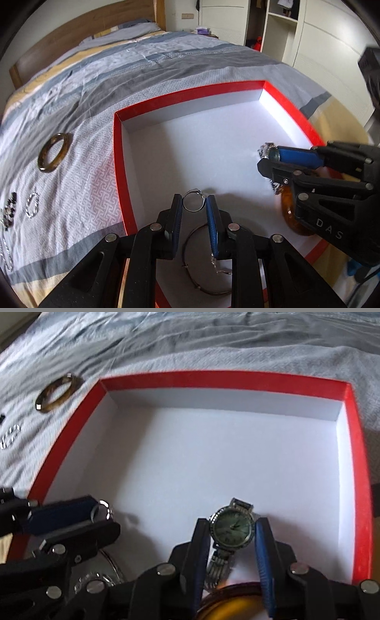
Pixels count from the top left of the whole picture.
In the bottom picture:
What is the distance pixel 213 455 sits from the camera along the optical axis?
0.160 m

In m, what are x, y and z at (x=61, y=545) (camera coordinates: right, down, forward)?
(-0.070, 0.041, 0.107)

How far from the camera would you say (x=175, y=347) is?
280 mm

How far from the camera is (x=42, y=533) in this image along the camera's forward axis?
0.127 m

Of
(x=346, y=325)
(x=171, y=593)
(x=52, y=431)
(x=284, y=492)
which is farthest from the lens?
(x=346, y=325)

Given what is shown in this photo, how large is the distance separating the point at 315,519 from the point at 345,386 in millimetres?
88

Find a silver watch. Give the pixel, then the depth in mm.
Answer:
(232, 529), 115 mm

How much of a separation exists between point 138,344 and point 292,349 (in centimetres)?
22.2

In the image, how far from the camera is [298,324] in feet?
0.898

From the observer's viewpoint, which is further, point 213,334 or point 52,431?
point 213,334

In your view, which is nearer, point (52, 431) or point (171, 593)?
point (171, 593)

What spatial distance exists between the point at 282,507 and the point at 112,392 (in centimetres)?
17.1

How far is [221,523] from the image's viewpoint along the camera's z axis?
117 millimetres

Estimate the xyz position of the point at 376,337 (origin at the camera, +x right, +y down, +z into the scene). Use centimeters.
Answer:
(27.1, -20.0, 23.0)

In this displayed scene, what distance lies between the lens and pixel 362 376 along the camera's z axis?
0.579 feet

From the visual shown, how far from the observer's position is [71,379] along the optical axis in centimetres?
29.7

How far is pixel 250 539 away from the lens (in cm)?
11.1

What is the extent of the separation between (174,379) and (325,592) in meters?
0.164

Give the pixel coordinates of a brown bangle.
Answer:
(59, 394)
